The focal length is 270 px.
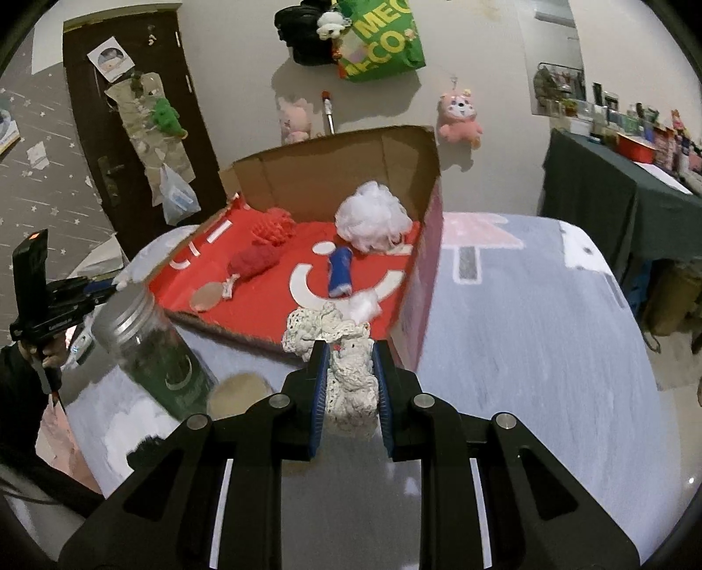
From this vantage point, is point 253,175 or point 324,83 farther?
point 324,83

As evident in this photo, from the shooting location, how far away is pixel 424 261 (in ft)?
0.685

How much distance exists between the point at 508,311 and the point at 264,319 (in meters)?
0.246

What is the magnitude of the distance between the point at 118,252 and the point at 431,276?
1.304m

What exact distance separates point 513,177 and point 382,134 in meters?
1.026

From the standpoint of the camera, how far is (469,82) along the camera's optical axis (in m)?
0.815

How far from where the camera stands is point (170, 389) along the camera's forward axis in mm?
153

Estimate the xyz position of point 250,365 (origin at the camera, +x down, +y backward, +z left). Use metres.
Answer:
(0.081, -0.236, 0.094)

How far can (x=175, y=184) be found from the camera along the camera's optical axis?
109.8cm

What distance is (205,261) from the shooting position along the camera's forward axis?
1.265ft

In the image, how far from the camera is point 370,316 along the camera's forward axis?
237 millimetres

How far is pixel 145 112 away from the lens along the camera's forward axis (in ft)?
2.941

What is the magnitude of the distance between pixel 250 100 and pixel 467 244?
4.697 ft

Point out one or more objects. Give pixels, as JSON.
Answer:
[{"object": "cream crocheted lace cloth", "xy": [351, 377]}]

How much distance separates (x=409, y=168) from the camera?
333 millimetres

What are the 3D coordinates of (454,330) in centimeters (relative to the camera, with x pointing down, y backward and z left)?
(4.4, -21.9, -9.2)

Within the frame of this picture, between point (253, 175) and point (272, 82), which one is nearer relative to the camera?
point (253, 175)

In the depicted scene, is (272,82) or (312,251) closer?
(312,251)
